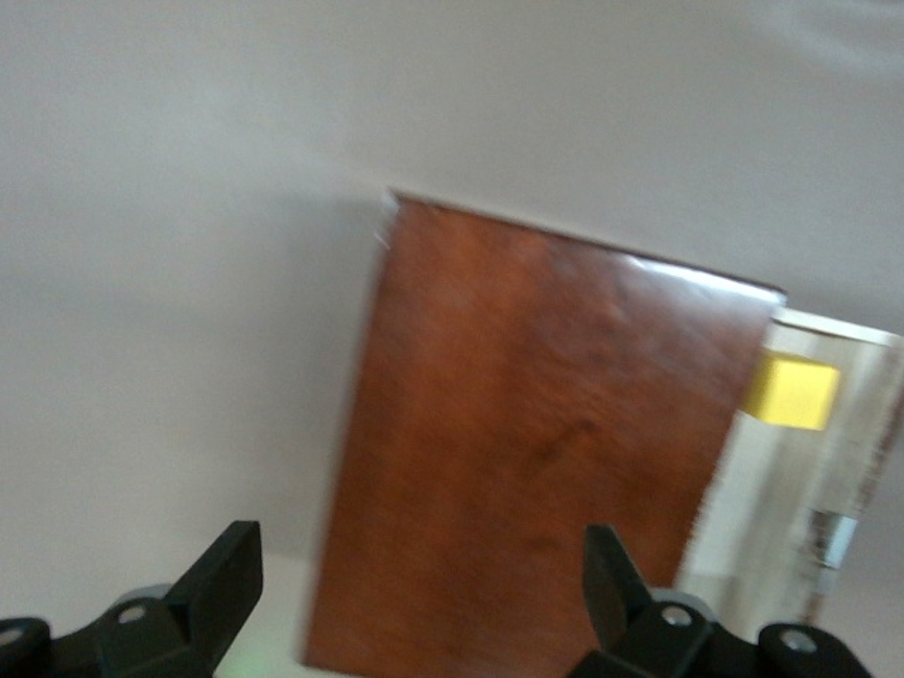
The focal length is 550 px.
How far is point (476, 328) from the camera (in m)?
0.35
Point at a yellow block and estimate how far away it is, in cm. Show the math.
Pixel: (793, 391)
Opposite edges: (781, 425), (802, 358)
Apparent size = sqrt((802 - 781)^2 + (425 - 358)^2) = 70 px
Real size: about 5.3 cm
Distance = focal length * real size / apparent size = 550 * 5.3 / 70 = 41.6 cm
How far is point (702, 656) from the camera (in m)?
0.10
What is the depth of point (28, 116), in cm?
51.7
